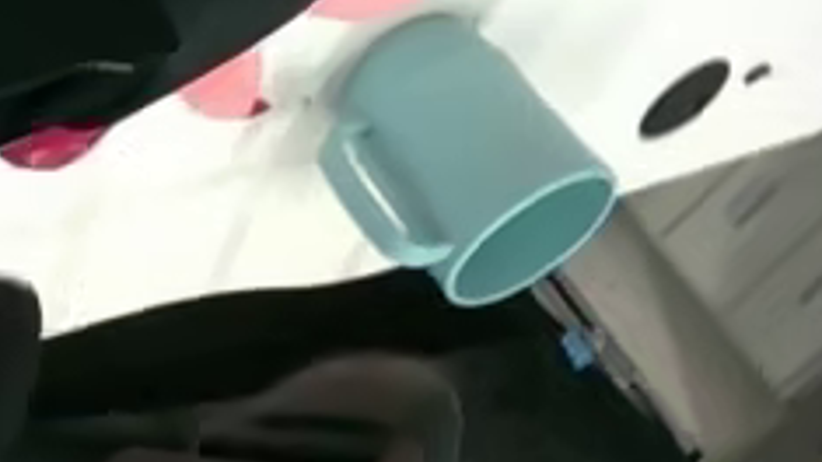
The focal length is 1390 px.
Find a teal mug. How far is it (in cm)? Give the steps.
Location: (452, 159)
Edge pixels: (358, 60), (548, 271)
Apparent size = sqrt((548 - 358)**2 + (271 - 60)**2) = 284 px
True size ~ 11.2 cm
Depth = focal length * true size / apparent size = 1390 * 11.2 / 284 = 54.8 cm
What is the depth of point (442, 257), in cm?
51.1
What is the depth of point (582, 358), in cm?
124.5
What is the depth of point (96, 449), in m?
0.99
